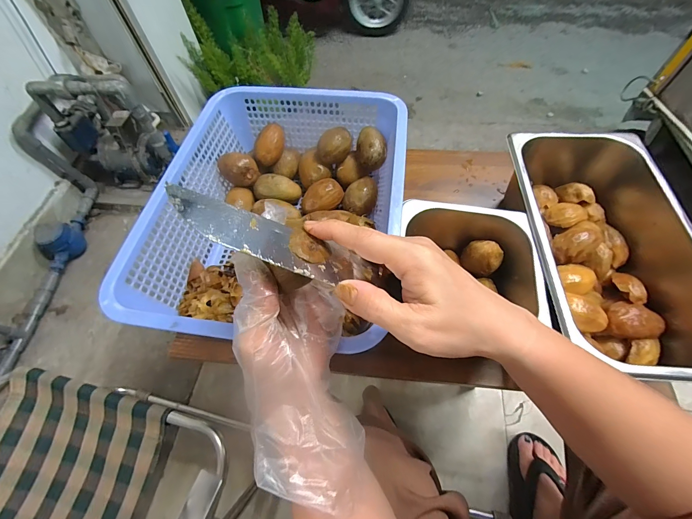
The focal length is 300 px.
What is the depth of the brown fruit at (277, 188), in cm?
47.4
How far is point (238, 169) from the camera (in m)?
0.435
